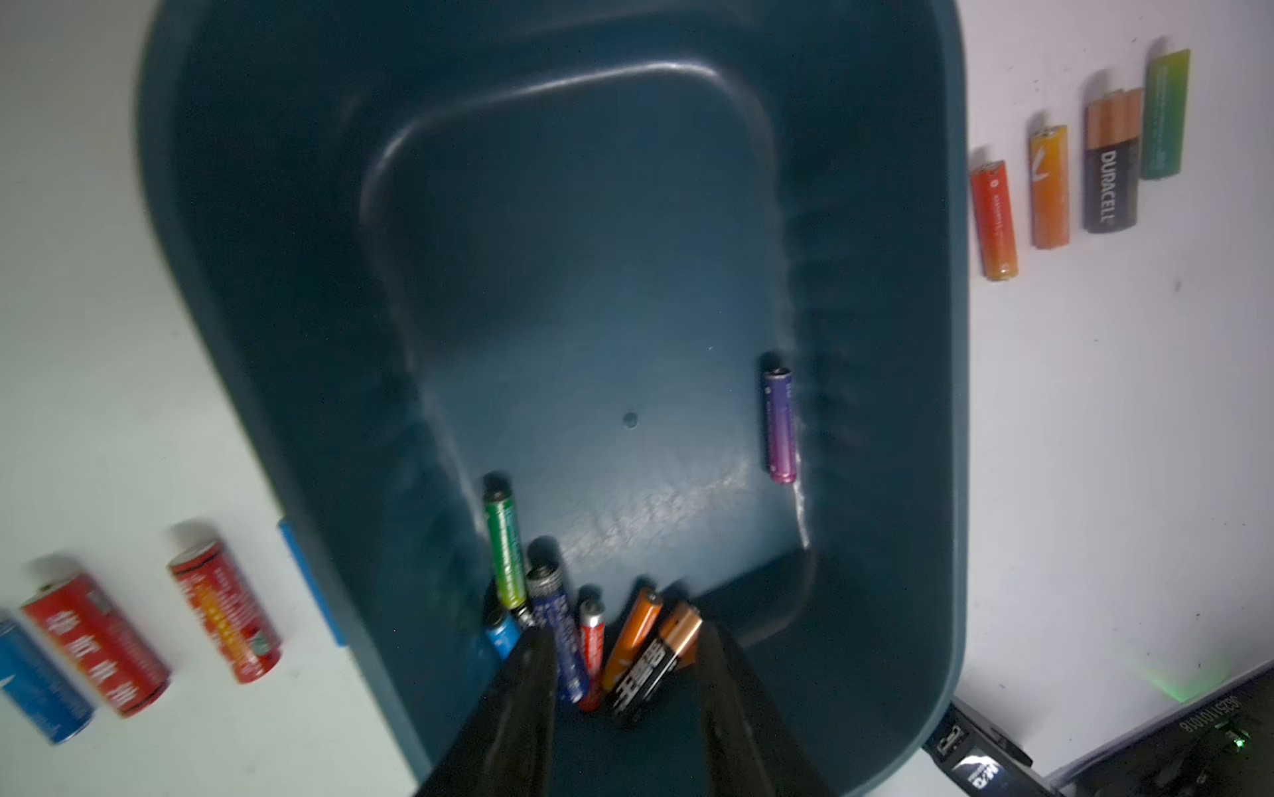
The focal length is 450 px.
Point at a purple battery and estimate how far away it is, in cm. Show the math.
Pixel: (780, 419)
Opposite edges: (777, 368), (783, 483)
Apparent size = sqrt((783 - 777)^2 + (483 - 368)^2) = 115 px
Actual size: about 4.6 cm
Depth = focal length * actual size / apparent size = 450 * 4.6 / 115 = 18.0 cm
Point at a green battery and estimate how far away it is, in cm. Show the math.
Pixel: (501, 516)
Opposite edges: (497, 488), (514, 609)
Apparent size = sqrt((514 - 497)^2 + (609 - 488)^2) = 122 px
Actual size: about 4.4 cm
Depth = focal length * actual size / apparent size = 450 * 4.4 / 122 = 16.2 cm
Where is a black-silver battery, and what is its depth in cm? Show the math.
Pixel: (551, 604)
Opposite edges: (540, 566), (577, 703)
Apparent size = sqrt((577 - 540)^2 + (703 - 566)^2) = 142 px
Actual size: about 5.4 cm
Depth = focal length * actual size / apparent size = 450 * 5.4 / 142 = 17.1 cm
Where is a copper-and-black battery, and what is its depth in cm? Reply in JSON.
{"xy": [643, 679], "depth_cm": 17.7}
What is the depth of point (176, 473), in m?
0.145
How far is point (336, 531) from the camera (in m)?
0.101
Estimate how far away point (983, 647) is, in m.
0.242
